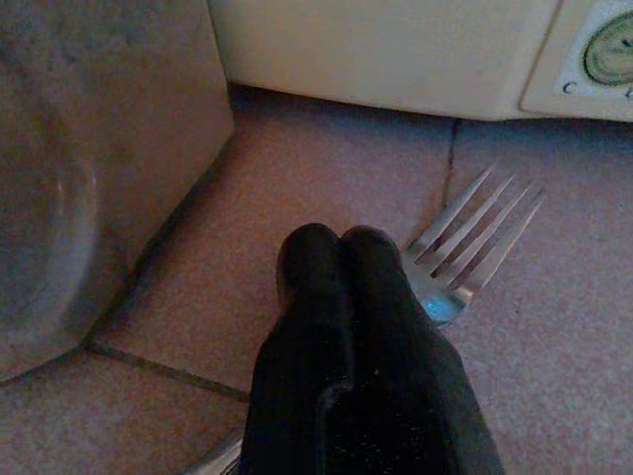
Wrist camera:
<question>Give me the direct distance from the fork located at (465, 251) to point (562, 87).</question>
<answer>~2.1 inches</answer>
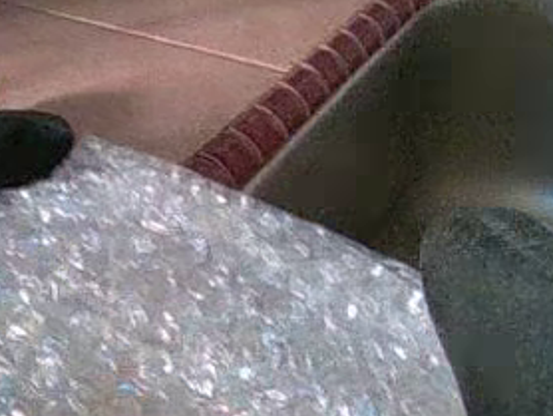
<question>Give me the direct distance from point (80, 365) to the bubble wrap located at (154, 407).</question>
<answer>~0.8 inches</answer>
